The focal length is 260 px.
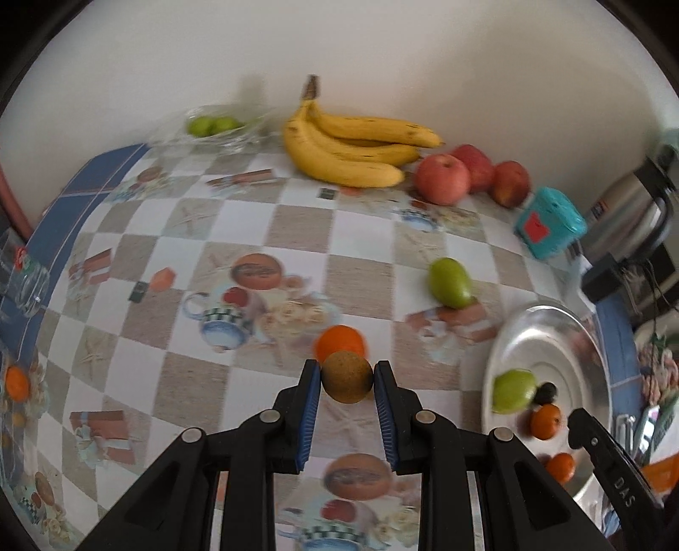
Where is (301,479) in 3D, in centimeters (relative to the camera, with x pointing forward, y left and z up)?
(16.2, 3.3, -13.8)

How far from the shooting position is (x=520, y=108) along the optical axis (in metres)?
0.275

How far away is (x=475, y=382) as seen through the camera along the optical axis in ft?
0.704

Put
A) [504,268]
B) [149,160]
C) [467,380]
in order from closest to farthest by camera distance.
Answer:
1. [467,380]
2. [504,268]
3. [149,160]

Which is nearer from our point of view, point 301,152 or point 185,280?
point 185,280

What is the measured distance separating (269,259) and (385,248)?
120mm

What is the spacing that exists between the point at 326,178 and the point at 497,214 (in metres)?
0.265

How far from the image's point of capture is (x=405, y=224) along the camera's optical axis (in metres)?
0.292

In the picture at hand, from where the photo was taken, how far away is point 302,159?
292 mm

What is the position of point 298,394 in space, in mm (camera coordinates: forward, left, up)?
(86, 16, -34)

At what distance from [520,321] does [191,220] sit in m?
0.380

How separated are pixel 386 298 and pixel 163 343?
8.53 inches

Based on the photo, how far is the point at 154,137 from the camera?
31.1cm

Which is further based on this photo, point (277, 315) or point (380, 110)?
point (380, 110)

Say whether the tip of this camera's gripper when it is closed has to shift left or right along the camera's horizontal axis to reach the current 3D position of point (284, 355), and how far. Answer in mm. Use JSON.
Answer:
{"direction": "left", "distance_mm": 49}

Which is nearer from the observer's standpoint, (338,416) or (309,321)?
(338,416)

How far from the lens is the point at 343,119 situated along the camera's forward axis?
29.3 centimetres

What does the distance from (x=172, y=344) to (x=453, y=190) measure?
354 millimetres

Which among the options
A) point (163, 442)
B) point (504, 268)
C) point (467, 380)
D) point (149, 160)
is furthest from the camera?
point (149, 160)

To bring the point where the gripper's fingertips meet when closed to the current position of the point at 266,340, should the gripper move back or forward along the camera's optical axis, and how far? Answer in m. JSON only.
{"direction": "forward", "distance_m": 0.082}

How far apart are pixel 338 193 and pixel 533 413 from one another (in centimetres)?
34.3

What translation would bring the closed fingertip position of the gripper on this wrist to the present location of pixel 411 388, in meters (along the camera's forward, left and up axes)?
(0.077, -0.058, -0.042)

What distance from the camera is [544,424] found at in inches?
6.82

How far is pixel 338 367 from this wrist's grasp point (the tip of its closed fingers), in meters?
0.011

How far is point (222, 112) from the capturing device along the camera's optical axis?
1.076ft

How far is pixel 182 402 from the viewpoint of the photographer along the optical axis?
0.175m

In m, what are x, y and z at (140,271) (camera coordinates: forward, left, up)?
(0.223, 0.225, 0.030)
